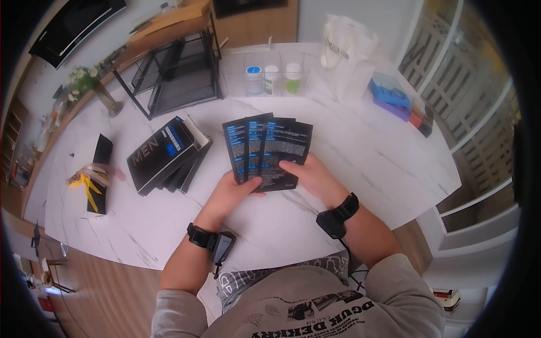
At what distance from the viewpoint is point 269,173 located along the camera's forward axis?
0.363 m

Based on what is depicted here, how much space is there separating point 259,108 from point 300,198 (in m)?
0.301

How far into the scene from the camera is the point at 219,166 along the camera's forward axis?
1.493ft

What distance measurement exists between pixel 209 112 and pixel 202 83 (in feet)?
0.339

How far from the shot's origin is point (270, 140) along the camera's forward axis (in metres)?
0.331

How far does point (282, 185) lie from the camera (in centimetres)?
38.6

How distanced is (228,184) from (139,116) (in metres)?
0.573

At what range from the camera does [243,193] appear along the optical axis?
0.338 metres

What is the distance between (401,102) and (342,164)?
42.0 centimetres

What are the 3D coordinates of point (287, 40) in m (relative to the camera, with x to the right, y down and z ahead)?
(0.262, -1.244, 1.400)

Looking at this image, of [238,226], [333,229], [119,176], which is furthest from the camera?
[119,176]

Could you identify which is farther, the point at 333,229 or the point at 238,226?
the point at 238,226

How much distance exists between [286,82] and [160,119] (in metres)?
0.465

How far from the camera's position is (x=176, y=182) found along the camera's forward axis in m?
0.385

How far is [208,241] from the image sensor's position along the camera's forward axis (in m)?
0.315

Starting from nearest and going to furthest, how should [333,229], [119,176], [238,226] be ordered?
1. [333,229]
2. [238,226]
3. [119,176]

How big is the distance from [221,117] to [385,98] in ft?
1.948

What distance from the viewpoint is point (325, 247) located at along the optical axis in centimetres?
35.1

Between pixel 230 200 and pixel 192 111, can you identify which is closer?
pixel 230 200

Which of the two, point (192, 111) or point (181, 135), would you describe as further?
point (192, 111)

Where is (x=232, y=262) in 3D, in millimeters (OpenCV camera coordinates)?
(-67, 226, 349)

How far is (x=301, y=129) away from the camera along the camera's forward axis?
0.326 meters

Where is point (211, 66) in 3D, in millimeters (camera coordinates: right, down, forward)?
(-170, -334, 507)
